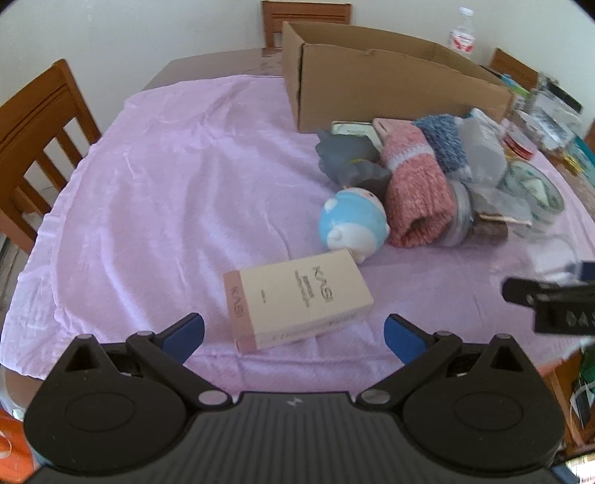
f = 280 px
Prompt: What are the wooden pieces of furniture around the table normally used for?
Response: They are chairs, used for sitting on.

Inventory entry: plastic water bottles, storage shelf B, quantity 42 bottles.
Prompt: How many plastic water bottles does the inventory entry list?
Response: The entry lists 42 bottles.

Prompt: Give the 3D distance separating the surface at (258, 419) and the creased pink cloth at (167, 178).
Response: 0.239 m

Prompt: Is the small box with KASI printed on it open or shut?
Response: It is shut.

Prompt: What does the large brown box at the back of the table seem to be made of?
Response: It seems to be made of cardboard.

